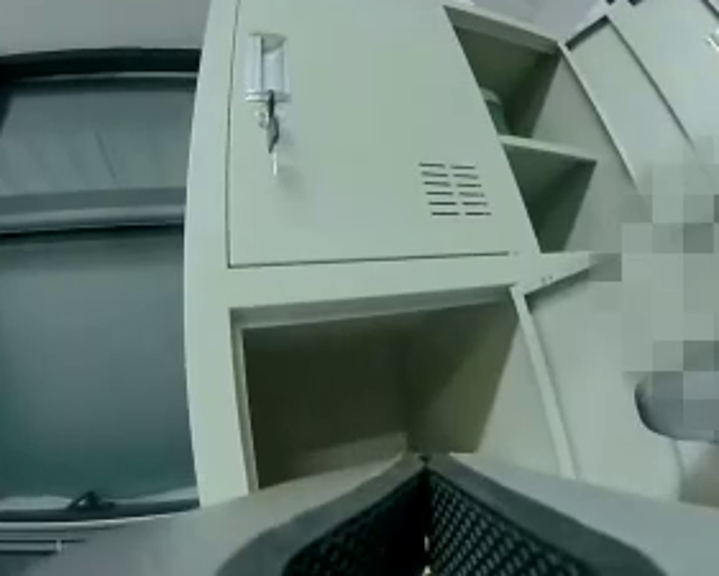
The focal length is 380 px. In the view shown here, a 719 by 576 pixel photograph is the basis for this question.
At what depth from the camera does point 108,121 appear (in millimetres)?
1246

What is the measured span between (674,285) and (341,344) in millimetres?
507

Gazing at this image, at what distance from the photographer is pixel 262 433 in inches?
24.33

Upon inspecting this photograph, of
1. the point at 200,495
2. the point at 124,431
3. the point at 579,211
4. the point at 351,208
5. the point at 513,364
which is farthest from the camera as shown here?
the point at 124,431

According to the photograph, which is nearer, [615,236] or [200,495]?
[200,495]

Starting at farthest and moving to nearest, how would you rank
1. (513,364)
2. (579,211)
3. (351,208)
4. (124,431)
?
(124,431) → (579,211) → (513,364) → (351,208)

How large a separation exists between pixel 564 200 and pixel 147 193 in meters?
1.046

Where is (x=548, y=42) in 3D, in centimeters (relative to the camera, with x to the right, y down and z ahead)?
(33.1, -44.6, 56.3)

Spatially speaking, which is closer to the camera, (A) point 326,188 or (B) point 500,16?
(A) point 326,188

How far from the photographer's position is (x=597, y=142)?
0.543 m

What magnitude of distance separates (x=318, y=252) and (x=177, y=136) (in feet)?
4.288

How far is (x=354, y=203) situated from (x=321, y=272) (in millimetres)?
71

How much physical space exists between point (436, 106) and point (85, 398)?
44.80 inches

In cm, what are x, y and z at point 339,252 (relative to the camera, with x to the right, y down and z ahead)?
(-1.6, -2.8, 30.3)

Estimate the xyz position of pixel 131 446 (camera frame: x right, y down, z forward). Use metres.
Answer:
(-0.641, 0.442, 0.988)

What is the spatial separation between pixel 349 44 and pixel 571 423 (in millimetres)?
456

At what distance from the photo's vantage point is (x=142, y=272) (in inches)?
41.28

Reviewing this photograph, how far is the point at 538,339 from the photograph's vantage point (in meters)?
0.316

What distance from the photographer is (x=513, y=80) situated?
643 mm

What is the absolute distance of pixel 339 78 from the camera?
0.371 metres

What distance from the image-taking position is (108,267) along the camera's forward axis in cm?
102.3

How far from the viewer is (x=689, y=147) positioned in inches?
16.19

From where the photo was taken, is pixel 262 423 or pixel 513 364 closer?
pixel 513 364
